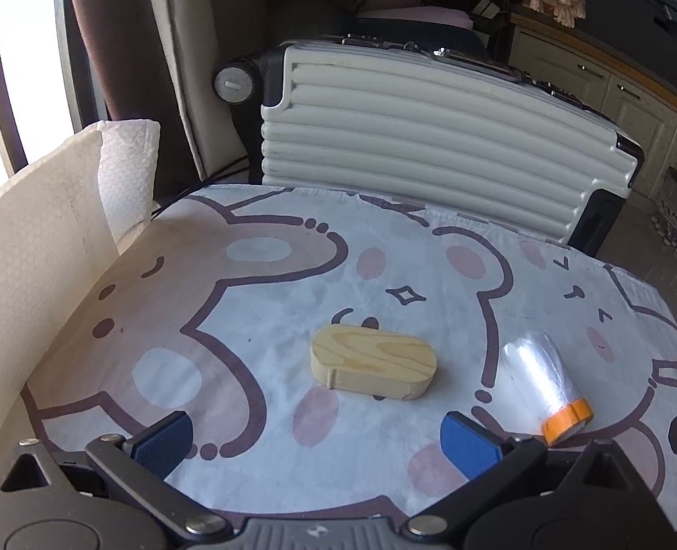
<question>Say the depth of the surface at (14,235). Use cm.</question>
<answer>21.9</answer>
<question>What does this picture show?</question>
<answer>It shows a robot gripper above a cartoon-print cloth with a couple of small items on it, in a room indoors.</answer>
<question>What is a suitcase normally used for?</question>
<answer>It is used for carrying clothes and belongings when travelling.</answer>
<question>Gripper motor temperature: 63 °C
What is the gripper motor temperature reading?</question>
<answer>63 °C</answer>
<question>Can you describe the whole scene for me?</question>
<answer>A two-fingered gripper with blue pads reaches over a surface covered by a cloth with cartoon animals on it. A rounded wooden piece and a clear cylindrical item with an orange end lie on the cloth. A ridged, light-coloured suitcase stands behind them, with cabinets further back.</answer>
